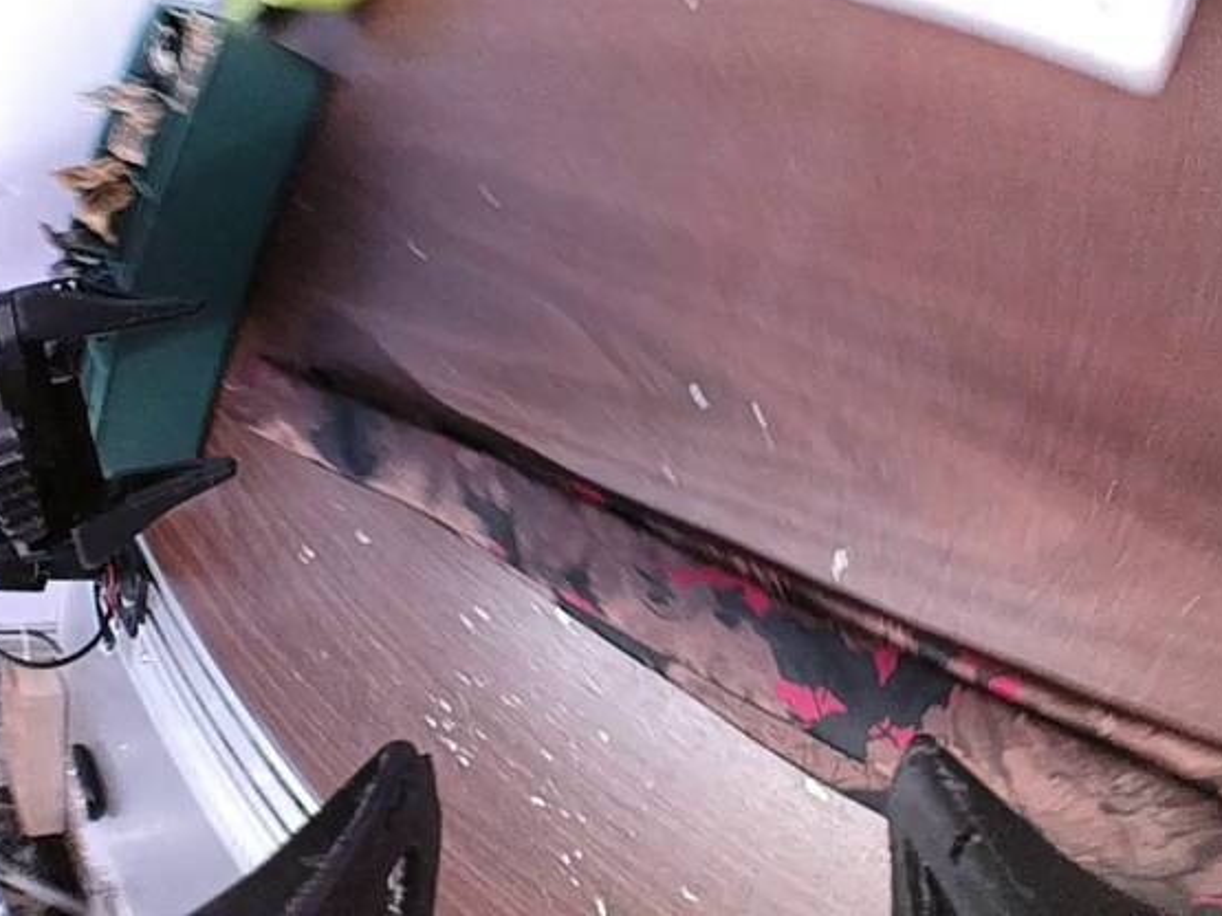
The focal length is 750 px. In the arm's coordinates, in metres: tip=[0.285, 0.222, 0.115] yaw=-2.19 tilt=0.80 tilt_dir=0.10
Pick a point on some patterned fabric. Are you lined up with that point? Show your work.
Patterned fabric: at (1181, 822)
Going straight down, the gripper lands at: (900, 637)
Offset right in the picture ≈ 0.079 m
Offset up in the picture ≈ -0.051 m
Picture right, in the arm's axes = (cos(yaw), sin(yaw)) = (cos(-2.19), sin(-2.19)) = (-0.580, -0.814)
Picture up, in the arm's axes = (-sin(yaw), cos(yaw)) = (0.814, -0.580)
Move = offset right × picture right + offset up × picture up = 0.079 × (-0.580, -0.814) + (-0.051) × (0.814, -0.580) = (-0.087, -0.035) m
Goal = tip + move = (0.285, 0.222) + (-0.087, -0.035) = (0.198, 0.187) m
Distance to move = √((-0.087)² + (-0.035)²) = 0.094 m
Lined up (within 0.02 m)? 0.094 ≥ 0.02, so no
